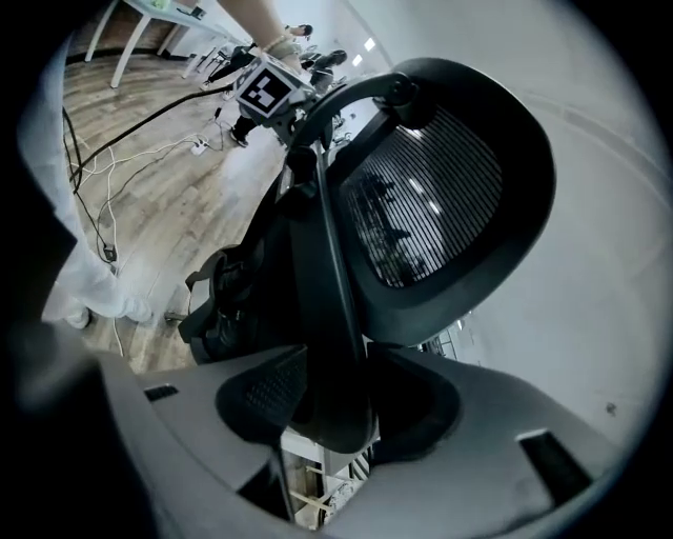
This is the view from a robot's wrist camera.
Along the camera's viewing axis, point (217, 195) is 107cm out.
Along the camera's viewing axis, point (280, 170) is 213cm out.
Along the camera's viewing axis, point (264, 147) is 195cm out.
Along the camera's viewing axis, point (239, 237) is 116cm out.
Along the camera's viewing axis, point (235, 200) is 123cm out.
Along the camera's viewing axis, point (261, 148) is 187cm out.
